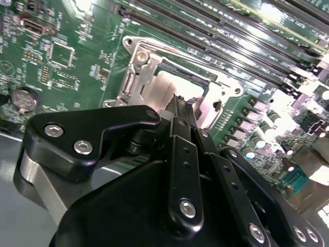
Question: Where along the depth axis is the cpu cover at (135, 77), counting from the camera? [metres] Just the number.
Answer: 0.157

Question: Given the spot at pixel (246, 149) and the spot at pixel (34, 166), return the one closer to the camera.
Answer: spot at pixel (34, 166)

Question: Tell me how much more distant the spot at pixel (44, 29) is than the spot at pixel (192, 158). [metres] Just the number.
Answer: 0.047

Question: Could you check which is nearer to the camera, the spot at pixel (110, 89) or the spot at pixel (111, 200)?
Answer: spot at pixel (111, 200)

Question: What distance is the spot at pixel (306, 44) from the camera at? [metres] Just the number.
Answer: 0.147

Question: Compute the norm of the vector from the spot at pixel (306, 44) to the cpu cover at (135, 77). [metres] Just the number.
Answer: 0.129

